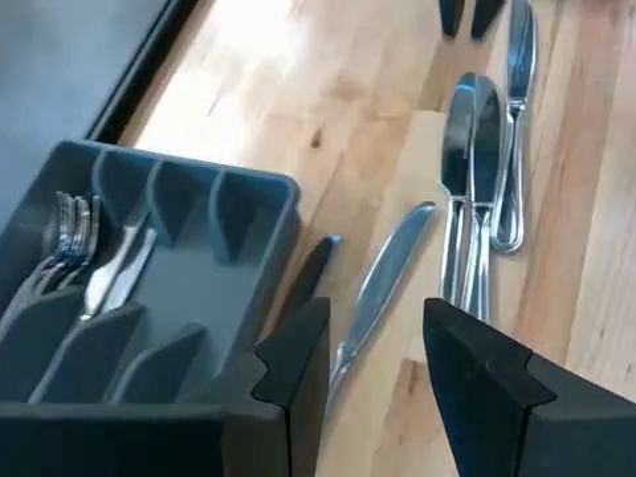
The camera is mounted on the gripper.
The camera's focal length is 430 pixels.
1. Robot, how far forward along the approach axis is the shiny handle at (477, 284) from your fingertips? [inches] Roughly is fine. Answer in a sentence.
The forward distance from the fingertips along the gripper's pointing direction to the shiny handle at (477, 284) is 6 in.
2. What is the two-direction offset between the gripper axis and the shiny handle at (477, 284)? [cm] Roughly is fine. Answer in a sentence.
The in-plane displacement from the gripper axis to the shiny handle at (477, 284) amounts to 7 cm right and 6 cm down.
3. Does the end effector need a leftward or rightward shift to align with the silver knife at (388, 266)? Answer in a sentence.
The lateral correction needed for the silver knife at (388, 266) is to the right.
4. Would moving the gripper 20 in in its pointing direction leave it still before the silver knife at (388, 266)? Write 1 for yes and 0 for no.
0
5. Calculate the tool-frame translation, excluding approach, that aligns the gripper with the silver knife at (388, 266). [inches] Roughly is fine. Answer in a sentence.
The in-plane displacement from the gripper axis to the silver knife at (388, 266) amounts to 1 in right and 2 in down.
